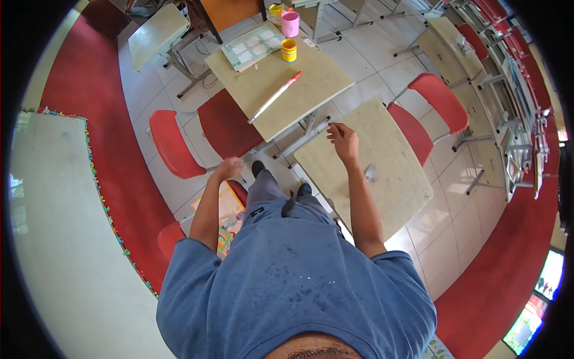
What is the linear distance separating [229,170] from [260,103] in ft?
1.139

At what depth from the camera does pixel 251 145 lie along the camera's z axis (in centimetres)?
104.2

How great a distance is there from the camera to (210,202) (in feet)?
1.626

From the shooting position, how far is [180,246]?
1.010ft

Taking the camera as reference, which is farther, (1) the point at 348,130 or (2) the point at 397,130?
(2) the point at 397,130

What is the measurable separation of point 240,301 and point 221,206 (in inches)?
38.29

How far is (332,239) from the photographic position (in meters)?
0.386

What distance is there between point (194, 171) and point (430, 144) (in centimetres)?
157.9

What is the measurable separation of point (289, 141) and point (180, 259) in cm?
130.0

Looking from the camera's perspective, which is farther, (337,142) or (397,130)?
(397,130)

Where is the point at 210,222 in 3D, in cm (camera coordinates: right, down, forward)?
(-21.9, 9.5, 45.3)

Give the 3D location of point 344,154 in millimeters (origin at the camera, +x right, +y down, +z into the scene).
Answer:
(142, -88, 479)

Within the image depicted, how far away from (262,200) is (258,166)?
87.5 cm

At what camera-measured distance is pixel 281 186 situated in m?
1.560

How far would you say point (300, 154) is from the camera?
0.786 metres

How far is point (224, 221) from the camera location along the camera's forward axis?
1.089 metres

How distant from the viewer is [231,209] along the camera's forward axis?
1.095m

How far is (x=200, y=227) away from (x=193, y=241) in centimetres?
9.9

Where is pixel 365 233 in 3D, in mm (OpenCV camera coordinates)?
(182, 114, 422)

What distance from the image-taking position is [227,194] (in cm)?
109.3
